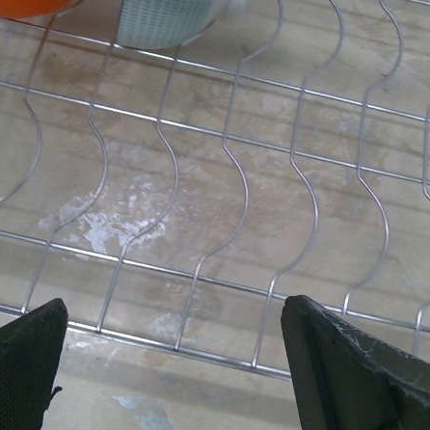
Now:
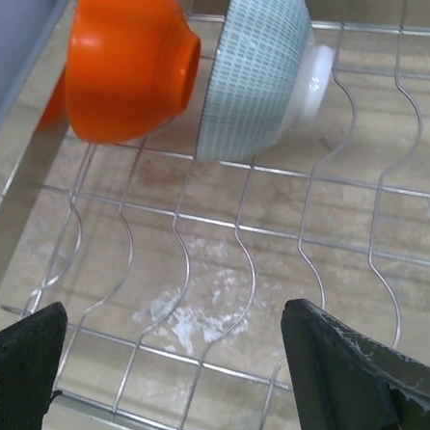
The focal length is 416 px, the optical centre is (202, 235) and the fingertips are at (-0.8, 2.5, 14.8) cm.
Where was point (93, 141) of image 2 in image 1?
out of view
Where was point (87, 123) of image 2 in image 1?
out of view
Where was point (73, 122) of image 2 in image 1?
out of view
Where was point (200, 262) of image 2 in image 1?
[114, 166]
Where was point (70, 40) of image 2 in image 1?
out of view
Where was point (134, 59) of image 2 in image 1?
out of view
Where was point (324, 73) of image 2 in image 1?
out of view
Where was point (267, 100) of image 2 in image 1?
out of view
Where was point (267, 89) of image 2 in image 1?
out of view
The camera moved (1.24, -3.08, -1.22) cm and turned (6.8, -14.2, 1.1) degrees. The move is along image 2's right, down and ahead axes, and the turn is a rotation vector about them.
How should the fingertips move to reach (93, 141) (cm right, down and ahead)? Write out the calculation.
Same point in image 1: out of view, so can't triangulate
Depth by eye ≈ 25.3 cm
Right of the camera = (x - centre x) · depth / focal length = (93 - 202) · 25.3 / 416 = -6.6 cm
Down from the camera = (y - centre y) · depth / focal length = (141 - 235) · 25.3 / 416 = -5.7 cm
From the fingertips = (right, down, depth) - fingertips = (-6.6, -5.7, 25.3) - (-0.8, 2.5, 14.8) = (-5.8, -8.2, 10.5) cm
Between the fingers? no
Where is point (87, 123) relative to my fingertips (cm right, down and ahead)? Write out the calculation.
Same point in image 1: out of view, so can't triangulate
Depth by eye ≈ 23.5 cm
Right of the camera = (x - centre x) · depth / focal length = (87 - 202) · 23.5 / 416 = -6.5 cm
Down from the camera = (y - centre y) · depth / focal length = (123 - 235) · 23.5 / 416 = -6.3 cm
From the fingertips = (right, down, depth) - fingertips = (-6.5, -6.3, 23.5) - (-0.8, 2.5, 14.8) = (-5.7, -8.8, 8.7) cm
Between the fingers? no
